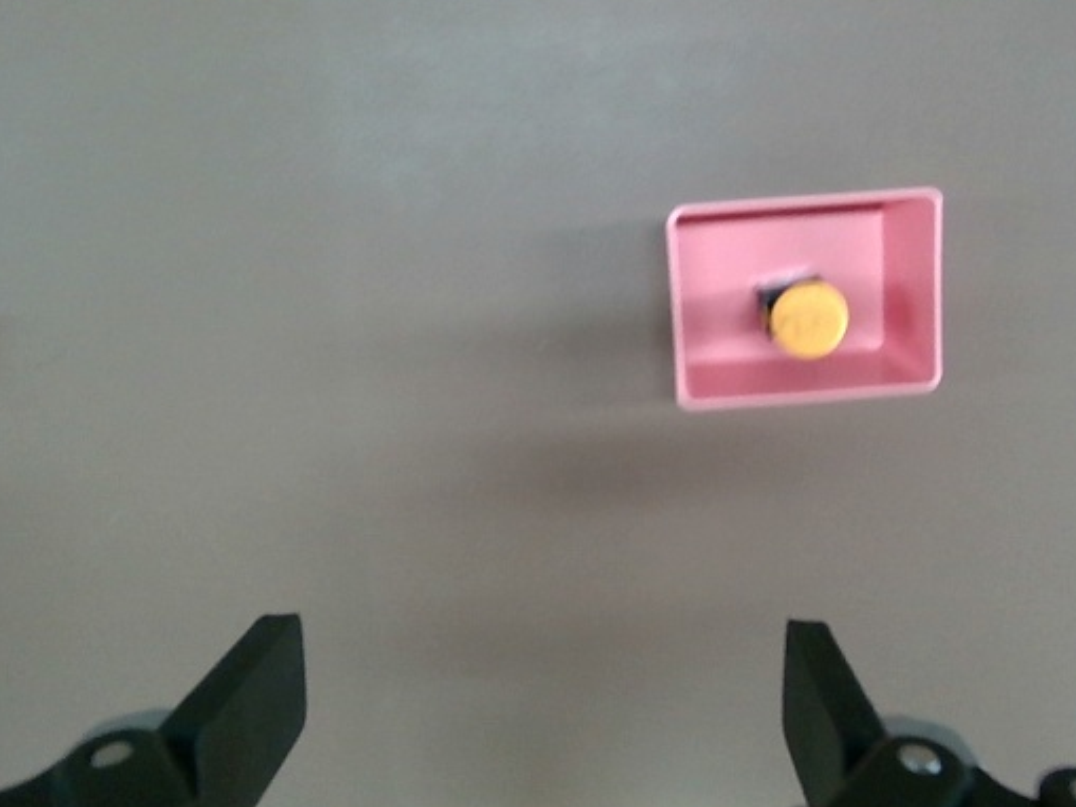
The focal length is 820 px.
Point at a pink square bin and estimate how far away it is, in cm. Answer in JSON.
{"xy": [869, 244], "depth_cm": 49.6}
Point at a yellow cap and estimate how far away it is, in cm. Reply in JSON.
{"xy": [808, 317], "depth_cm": 42.3}
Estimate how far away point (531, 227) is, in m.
0.495
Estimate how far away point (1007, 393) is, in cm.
51.6
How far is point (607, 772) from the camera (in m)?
0.566
